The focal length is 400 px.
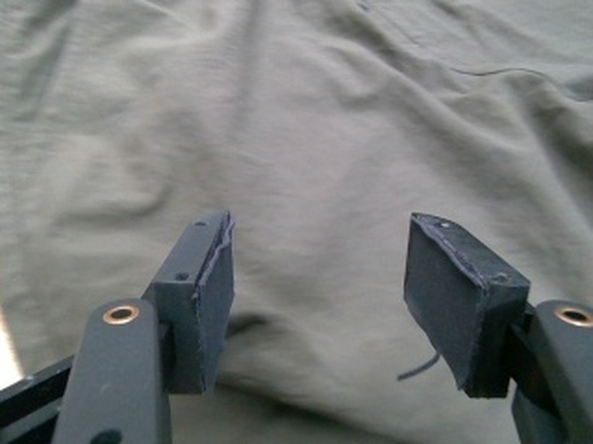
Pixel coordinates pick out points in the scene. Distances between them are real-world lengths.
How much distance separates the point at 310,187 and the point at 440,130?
8.1 cm

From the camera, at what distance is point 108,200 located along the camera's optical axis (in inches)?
6.39

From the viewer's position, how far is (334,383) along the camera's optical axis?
0.12m

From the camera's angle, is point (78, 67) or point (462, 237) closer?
point (462, 237)

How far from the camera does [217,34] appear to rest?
0.23 metres

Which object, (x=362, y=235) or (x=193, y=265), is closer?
(x=193, y=265)

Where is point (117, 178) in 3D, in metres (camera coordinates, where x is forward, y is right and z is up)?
(0.170, -0.077, 0.019)

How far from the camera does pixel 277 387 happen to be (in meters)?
0.12

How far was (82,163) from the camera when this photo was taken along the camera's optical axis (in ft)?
0.56

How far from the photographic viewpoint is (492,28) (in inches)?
10.62

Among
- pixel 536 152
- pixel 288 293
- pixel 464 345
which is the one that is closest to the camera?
pixel 464 345

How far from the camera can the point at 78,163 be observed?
0.17 m

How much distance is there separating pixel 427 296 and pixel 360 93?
0.15 m

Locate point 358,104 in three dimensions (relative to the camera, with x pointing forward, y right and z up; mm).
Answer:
(215, 33, 63)

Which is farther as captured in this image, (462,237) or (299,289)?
(299,289)

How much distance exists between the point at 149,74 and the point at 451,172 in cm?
16.0

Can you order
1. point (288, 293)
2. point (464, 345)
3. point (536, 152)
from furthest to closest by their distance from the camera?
1. point (536, 152)
2. point (288, 293)
3. point (464, 345)

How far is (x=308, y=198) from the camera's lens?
0.18 m

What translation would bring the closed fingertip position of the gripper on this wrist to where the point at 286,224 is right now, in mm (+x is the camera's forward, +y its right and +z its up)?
(55, -11, 6)

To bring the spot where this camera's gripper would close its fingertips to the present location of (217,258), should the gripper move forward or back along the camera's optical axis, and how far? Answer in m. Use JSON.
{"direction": "back", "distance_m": 0.028}

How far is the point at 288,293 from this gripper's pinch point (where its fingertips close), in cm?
4.1

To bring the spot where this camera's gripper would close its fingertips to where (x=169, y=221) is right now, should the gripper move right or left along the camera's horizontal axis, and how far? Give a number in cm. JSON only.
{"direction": "left", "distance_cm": 5.9}

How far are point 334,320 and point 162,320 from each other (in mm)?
84

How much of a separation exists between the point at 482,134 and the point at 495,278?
0.532 feet

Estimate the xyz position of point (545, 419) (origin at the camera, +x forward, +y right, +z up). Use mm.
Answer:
(63, 38, -31)

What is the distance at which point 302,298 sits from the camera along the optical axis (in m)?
0.15

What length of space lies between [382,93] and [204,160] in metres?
0.10
